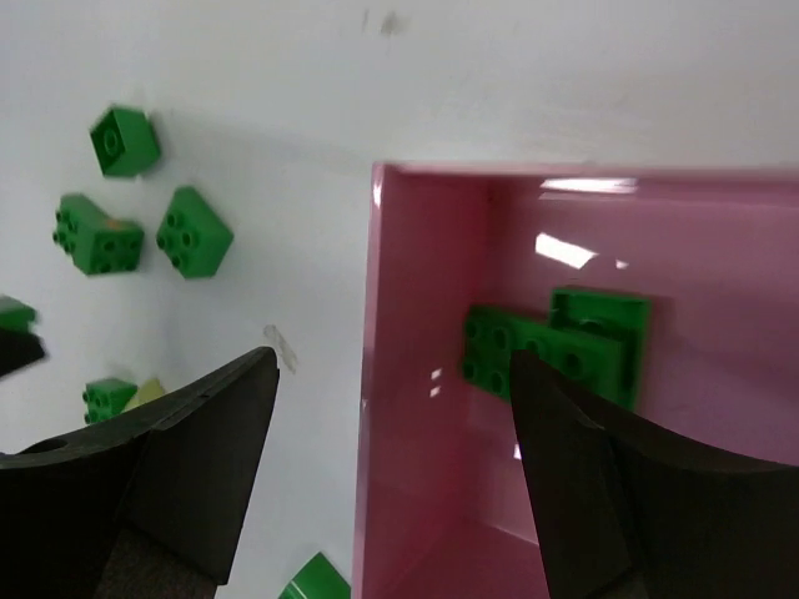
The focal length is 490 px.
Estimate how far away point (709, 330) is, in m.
0.16
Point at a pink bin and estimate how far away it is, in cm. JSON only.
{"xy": [703, 242], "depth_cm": 16.1}
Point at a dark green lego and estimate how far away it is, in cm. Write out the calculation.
Location: (195, 237)
Opposite edges: (169, 209), (218, 267)
Size in the image = √((218 − 169)² + (267 − 209)²) = 76 px
True size ≈ 4.1 cm
Distance from the camera = focal length × true size / size in the image = 490 × 4.1 / 76 = 26.4 cm
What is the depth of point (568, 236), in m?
0.18
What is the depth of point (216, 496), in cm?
10.4
